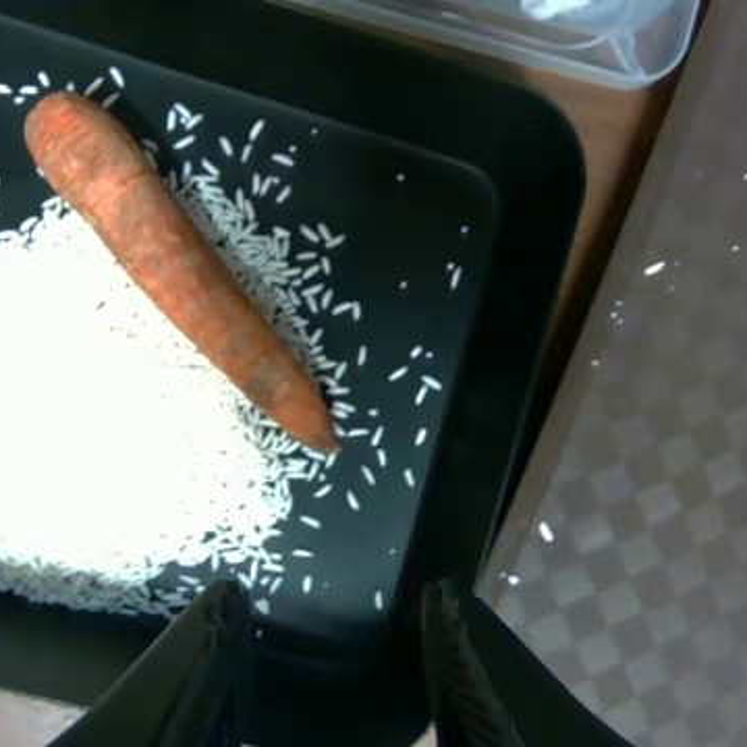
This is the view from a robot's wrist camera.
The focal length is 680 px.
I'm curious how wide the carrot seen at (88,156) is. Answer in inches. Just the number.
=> 0.8
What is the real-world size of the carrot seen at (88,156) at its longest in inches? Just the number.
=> 4.9
